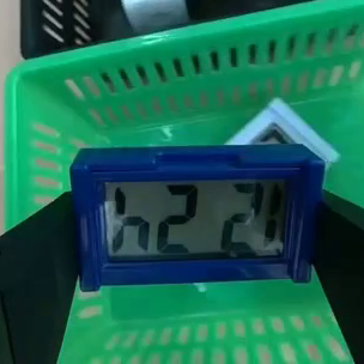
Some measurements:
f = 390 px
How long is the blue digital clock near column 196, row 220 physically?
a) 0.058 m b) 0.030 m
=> a
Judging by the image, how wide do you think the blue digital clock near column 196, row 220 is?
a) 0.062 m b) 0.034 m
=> b
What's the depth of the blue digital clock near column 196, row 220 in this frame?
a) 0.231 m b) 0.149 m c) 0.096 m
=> c
